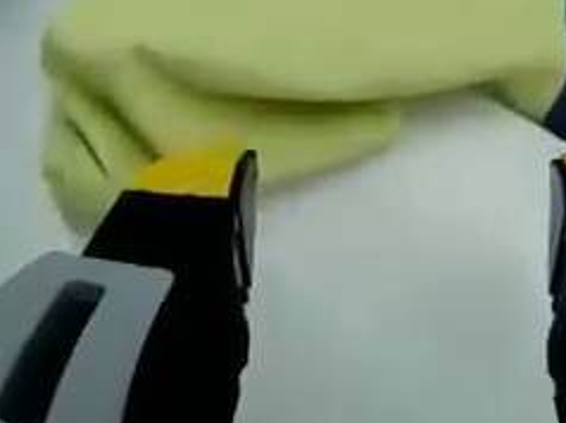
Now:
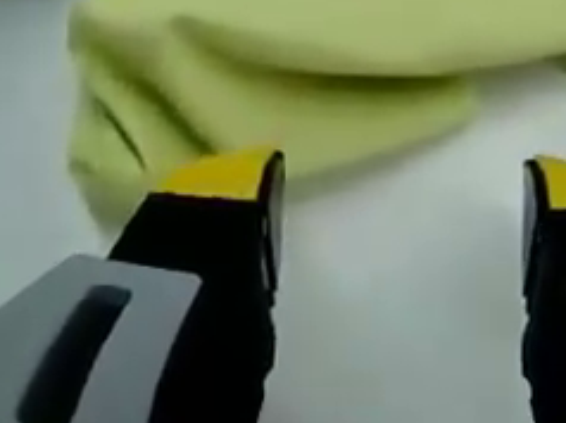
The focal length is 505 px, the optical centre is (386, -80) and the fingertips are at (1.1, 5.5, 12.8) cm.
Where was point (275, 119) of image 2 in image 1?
[221, 138]
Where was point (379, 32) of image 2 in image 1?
[311, 62]
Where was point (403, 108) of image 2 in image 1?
[330, 131]
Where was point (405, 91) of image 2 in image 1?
[334, 115]
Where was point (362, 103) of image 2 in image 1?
[295, 125]
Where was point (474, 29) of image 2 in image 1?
[399, 60]
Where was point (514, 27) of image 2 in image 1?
[445, 56]
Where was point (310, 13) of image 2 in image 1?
[251, 44]
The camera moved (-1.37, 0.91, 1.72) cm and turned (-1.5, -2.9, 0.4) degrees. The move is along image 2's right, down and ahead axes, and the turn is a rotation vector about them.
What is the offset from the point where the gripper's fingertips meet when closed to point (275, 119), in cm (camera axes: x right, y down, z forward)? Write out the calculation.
Match in image 1: (221, 138)
Lens distortion: too large to triangulate
Depth ≈ 13.3 cm
Right of the camera ≈ -3.2 cm
Down from the camera ≈ 5.6 cm
Offset = (right, down, depth) − fingertips = (-3.2, 5.6, 13.3) − (1.1, 5.5, 12.8) = (-4.3, 0.1, 0.5) cm
Is that point where the fingertips would close? maybe
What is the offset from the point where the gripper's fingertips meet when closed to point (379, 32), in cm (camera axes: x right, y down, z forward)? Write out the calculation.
Match in image 1: (311, 62)
Lens distortion: small
Corrected for the turn = (311, 62) rotated by (1.5, 2.9, -0.4) degrees = (338, 47)
Shift in x = 338 − 379 = -41 px
Pixels from centre = 338 − 386 = -48 px
Depth = (focal length × move right − pixels from centre × move ahead) / shift = (505 × (-1.37) − (-48) × 1.72) / (-41) = (-691.85 − (-82.56)) / (-41) = -609.29 / (-41) = 14.9 cm
Right of the camera = (x − centre x) × depth / focal length = (379 − 386) × 14.9 / 505 = -0.2 cm
Down from the camera = (y − centre y) × depth / focal length = (32 − (-80)) × 14.9 / 505 = 3.3 cm
Offset = (right, down, depth) − fingertips = (-0.2, 3.3, 14.9) − (1.1, 5.5, 12.8) = (-1.3, -2.2, 2.1) cm
Is that point where the fingertips would close? no
